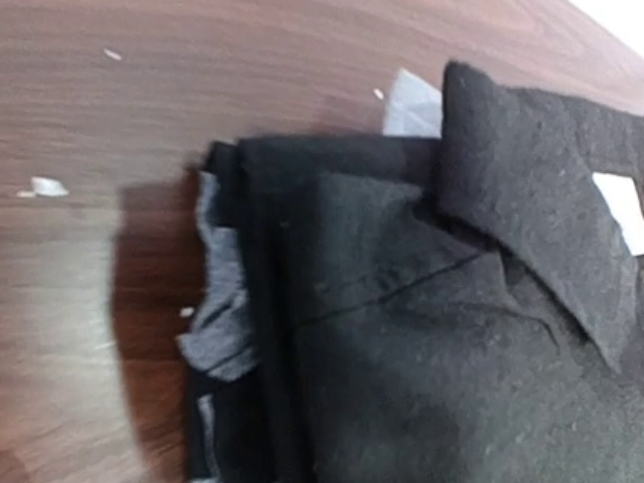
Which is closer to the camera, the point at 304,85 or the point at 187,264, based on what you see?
the point at 187,264

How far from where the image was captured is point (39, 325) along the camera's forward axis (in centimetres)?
12.4

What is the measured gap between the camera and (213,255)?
0.15 metres

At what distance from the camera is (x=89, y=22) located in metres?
0.14

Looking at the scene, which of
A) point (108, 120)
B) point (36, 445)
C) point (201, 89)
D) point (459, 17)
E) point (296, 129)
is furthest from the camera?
point (459, 17)

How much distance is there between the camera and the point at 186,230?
0.15 meters

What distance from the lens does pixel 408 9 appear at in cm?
23.7

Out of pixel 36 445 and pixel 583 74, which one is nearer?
pixel 36 445

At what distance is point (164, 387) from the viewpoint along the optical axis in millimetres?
143

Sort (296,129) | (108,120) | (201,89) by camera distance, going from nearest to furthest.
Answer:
(108,120) < (201,89) < (296,129)

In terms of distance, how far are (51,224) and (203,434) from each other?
7.4cm

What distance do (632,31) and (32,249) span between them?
62.8cm

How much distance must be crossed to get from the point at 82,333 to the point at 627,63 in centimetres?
54.3

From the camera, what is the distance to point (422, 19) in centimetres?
24.2

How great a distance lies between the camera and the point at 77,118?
0.453ft

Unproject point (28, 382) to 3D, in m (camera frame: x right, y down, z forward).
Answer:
(-0.079, 0.037, 0.119)

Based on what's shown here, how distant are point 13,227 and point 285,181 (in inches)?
3.14

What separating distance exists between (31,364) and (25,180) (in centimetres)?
5.1

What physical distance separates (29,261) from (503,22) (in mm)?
295

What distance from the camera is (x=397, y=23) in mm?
230

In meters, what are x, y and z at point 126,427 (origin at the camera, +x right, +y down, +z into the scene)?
(-0.056, 0.053, 0.133)

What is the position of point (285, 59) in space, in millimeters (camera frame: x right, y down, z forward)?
(-13, -69, 187)

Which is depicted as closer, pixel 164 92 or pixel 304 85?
pixel 164 92
